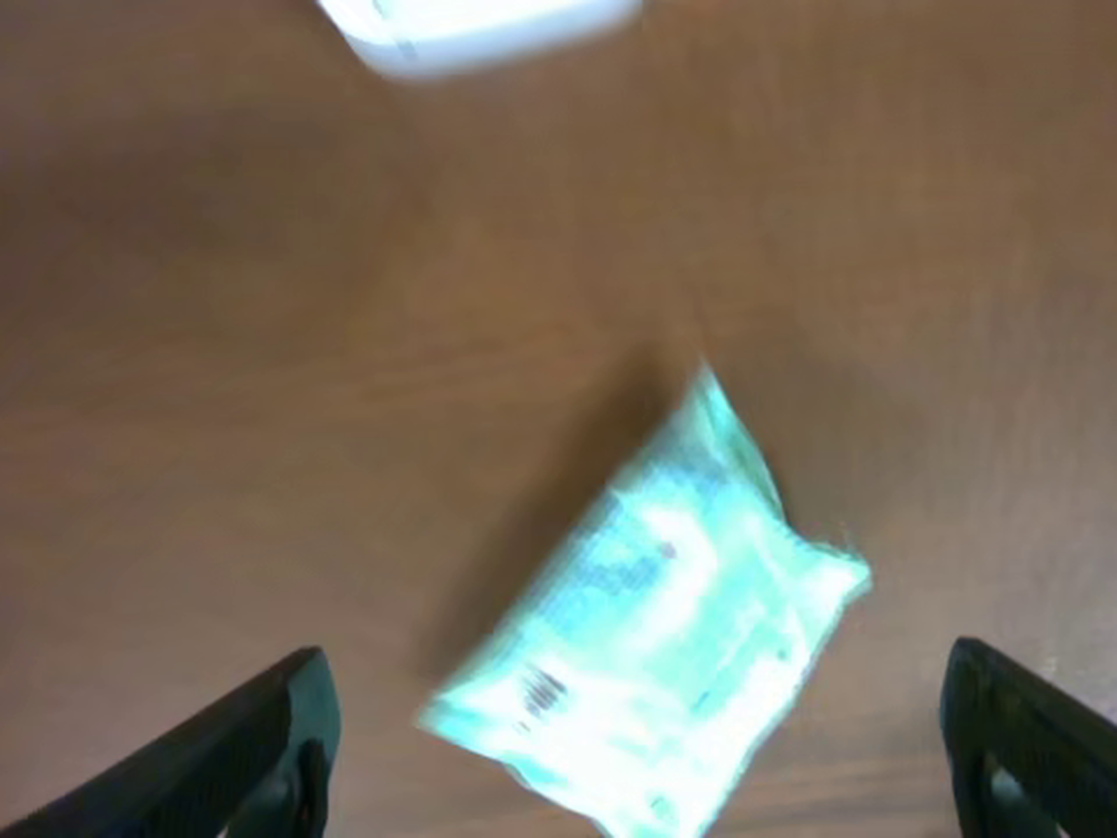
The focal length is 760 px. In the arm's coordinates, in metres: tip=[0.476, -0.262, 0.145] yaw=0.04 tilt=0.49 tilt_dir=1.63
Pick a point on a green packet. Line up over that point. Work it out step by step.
Green packet: pixel (624, 690)
Where the gripper would land: (645, 557)
Gap right in the image: about -0.004 m
Gap up in the image: about -0.037 m
Image right, in the arm's axes = (cos(yaw), sin(yaw)) = (cos(0.04), sin(0.04)) = (0.999, 0.040)
Image up, in the arm's axes = (-sin(yaw), cos(yaw)) = (-0.040, 0.999)
Move = gap right * image right + gap up * image up = -0.004 * (0.999, 0.040) + (-0.037) * (-0.040, 0.999) = (-0.003, -0.037) m
Goal = tip + move = (0.476, -0.262) + (-0.003, -0.037) = (0.473, -0.299) m
Length of the move = sqrt((-0.003)^2 + (-0.037)^2) = 0.037 m
Lined up before moving (within 0.02 m)? 0.037 >= 0.02, so no
